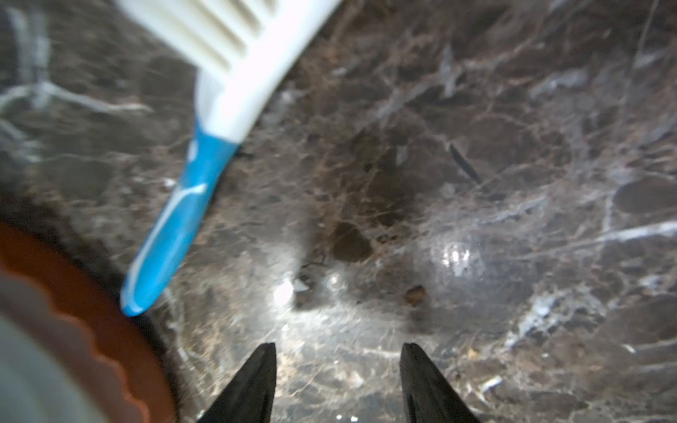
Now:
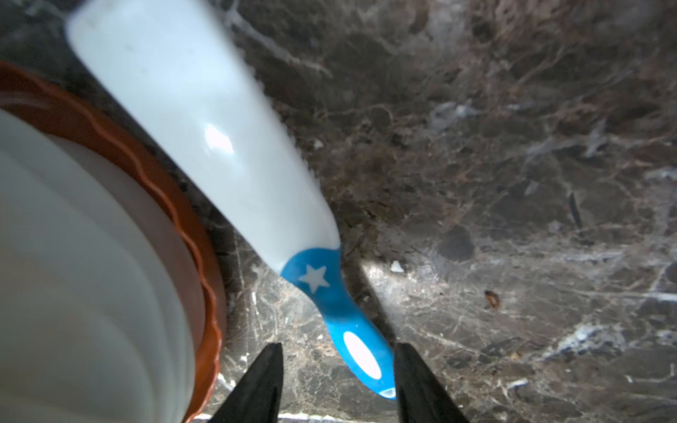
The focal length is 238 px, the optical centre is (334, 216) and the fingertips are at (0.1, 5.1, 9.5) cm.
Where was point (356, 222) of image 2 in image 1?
[239, 250]
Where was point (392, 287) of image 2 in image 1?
[305, 308]
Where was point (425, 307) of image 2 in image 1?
[349, 322]
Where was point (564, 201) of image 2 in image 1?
[446, 157]
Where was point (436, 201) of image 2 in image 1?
[306, 203]
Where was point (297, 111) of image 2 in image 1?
[138, 157]
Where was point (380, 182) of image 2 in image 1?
[243, 201]
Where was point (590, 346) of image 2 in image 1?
[558, 319]
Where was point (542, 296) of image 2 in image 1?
[473, 275]
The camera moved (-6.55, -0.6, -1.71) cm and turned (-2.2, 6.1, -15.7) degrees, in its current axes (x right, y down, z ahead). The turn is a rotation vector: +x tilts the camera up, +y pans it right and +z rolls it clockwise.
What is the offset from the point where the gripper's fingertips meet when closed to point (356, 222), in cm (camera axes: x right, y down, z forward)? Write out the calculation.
Match in image 1: (239, 250)
Lens distortion: small
Corrected for the turn = (239, 250) rotated by (2.2, -6.1, 15.7) degrees = (204, 211)
Parallax in x = 204 - 356 = -152 px
Pixels from centre = 204 - 334 = -130 px
Depth = (focal length * move right - pixels from centre * move ahead) / parallax = (238 * (-6.55) - (-130) * (-1.71)) / (-152) = (-1558.9 - 222.3) / (-152) = -1781.2 / (-152) = 11.7 cm
Right of the camera = (x - centre x) * depth / focal length = (356 - 334) * 11.7 / 238 = 1.1 cm
Down from the camera = (y - centre y) * depth / focal length = (222 - 216) * 11.7 / 238 = 0.3 cm
From the fingertips = (right, down, depth) - fingertips = (1.1, 0.3, 11.7) - (0.1, 5.1, 9.5) = (1.0, -4.8, 2.2) cm
Between the fingers? no
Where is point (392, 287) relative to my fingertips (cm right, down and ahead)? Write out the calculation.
Match in image 1: (305, 308)
Lens distortion: small
Corrected for the turn = (305, 308) rotated by (2.2, -6.1, 15.7) degrees = (257, 285)
Parallax in x = 257 - 392 = -135 px
Pixels from centre = 257 - 334 = -77 px
Depth = (focal length * move right - pixels from centre * move ahead) / parallax = (238 * (-6.55) - (-77) * (-1.71)) / (-135) = (-1558.9 - 131.67) / (-135) = -1690.57 / (-135) = 12.5 cm
Right of the camera: about 3.0 cm
Down from the camera: about 3.5 cm
From the fingertips = (right, down, depth) - fingertips = (3.0, 3.5, 12.5) - (0.1, 5.1, 9.5) = (2.9, -1.6, 3.0) cm
Between the fingers? no
